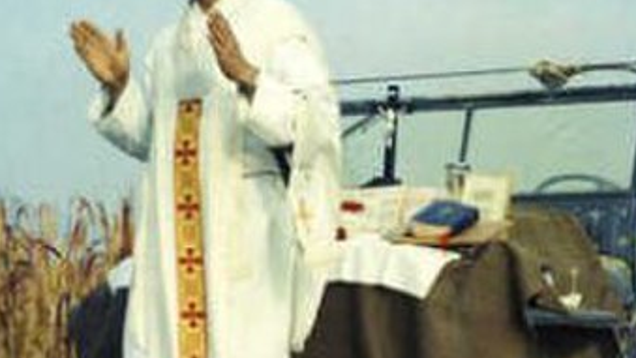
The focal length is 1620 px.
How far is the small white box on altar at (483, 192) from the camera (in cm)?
532.8
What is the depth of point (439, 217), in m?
4.79
